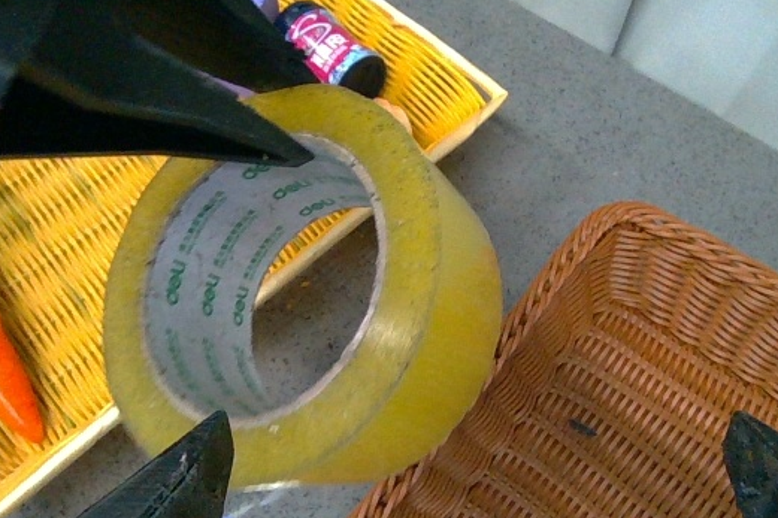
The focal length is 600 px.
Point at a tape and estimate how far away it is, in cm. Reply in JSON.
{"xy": [211, 226], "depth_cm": 18.8}
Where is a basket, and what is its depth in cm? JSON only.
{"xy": [572, 517], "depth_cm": 31.3}
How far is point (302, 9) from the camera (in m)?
0.419
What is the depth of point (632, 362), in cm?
34.9
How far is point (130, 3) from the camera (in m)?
0.153
